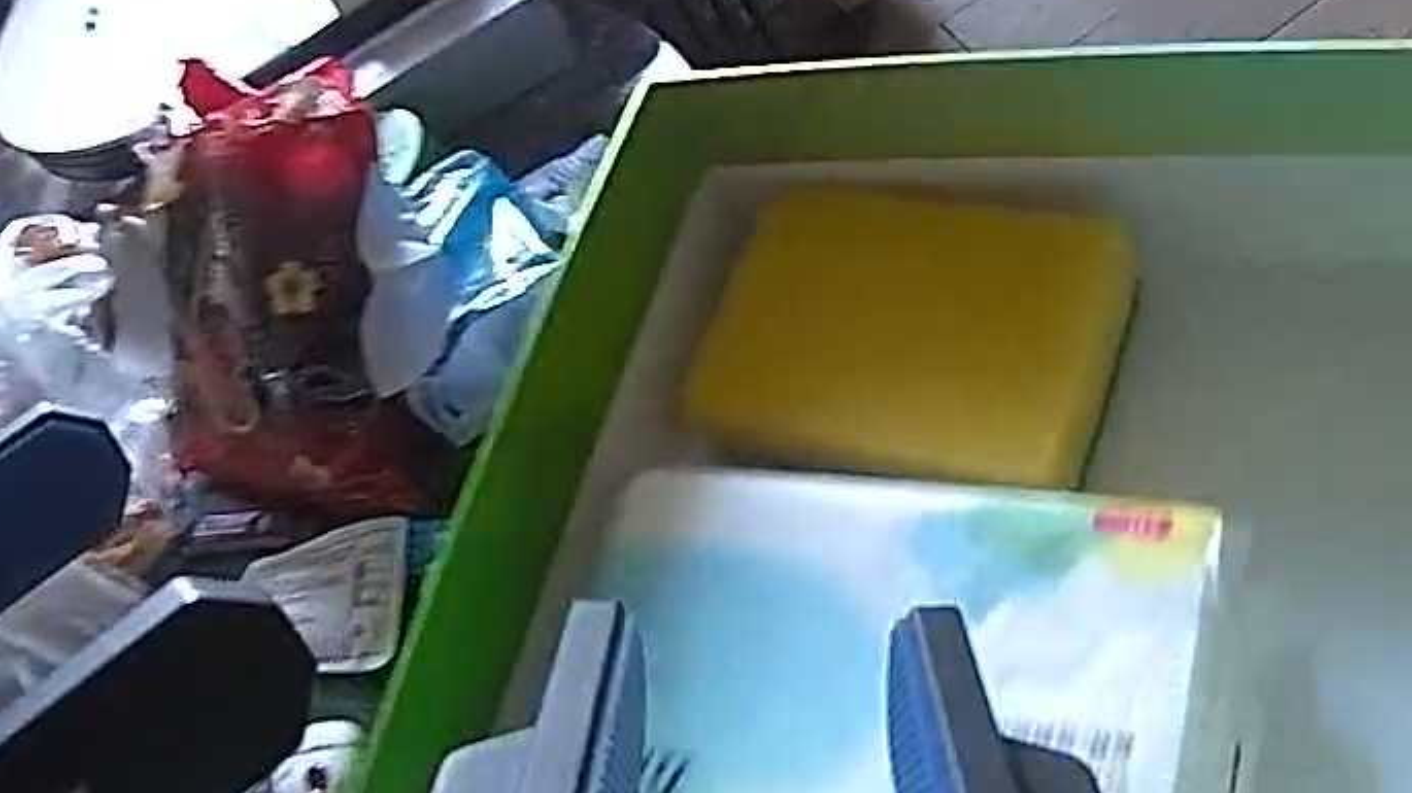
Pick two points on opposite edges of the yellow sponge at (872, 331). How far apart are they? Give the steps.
Real size ≈ 10.0 cm
Edges: (709, 317), (1120, 353)
Size in pixels = √((1120 - 709)² + (353 - 317)²) = 413 px
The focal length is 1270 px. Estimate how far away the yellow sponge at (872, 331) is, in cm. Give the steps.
Distance = focal length · real size / size in pixels = 1270 · 10.0 / 413 = 30.8 cm
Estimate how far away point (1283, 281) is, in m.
0.29
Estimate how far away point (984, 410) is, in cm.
27.1
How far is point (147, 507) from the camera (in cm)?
64.6
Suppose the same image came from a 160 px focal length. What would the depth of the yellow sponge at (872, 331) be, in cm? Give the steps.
Distance = focal length · real size / size in pixels = 160 · 10.0 / 413 = 3.9 cm
